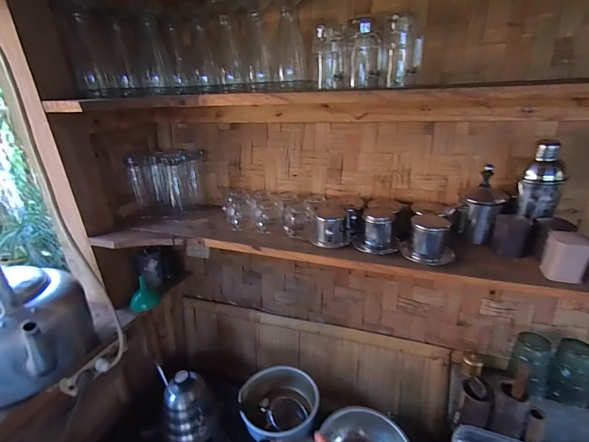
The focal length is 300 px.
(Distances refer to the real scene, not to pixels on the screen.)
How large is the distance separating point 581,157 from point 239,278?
876mm

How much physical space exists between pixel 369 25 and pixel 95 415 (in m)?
1.181

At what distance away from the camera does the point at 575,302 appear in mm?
672

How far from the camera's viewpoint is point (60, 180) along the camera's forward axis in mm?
654

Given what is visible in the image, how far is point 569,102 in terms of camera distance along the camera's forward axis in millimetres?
571

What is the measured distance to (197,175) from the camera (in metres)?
0.861

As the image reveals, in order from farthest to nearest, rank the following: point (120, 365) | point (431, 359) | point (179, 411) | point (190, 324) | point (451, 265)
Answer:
point (190, 324)
point (120, 365)
point (431, 359)
point (179, 411)
point (451, 265)

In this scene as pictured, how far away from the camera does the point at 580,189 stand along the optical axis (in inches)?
23.77

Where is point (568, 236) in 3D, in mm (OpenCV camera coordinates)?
(452, 26, 497)

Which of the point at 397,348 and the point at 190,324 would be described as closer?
the point at 397,348

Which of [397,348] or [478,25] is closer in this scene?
[478,25]

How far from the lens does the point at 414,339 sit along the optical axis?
2.632 ft

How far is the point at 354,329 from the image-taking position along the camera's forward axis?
0.842 metres

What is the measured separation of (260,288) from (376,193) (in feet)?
1.488

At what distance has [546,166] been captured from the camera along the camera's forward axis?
547mm

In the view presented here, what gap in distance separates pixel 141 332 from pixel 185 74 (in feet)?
2.479

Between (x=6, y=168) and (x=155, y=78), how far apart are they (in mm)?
2023

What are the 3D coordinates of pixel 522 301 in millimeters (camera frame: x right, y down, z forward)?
(522, 184, 692)

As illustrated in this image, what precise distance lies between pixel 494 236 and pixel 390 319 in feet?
1.131

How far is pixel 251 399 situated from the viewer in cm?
77.7

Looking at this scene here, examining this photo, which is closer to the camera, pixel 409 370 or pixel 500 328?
pixel 500 328

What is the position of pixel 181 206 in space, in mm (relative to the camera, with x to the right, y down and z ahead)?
(-303, -39, 803)

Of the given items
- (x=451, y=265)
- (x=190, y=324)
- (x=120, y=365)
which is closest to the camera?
(x=451, y=265)
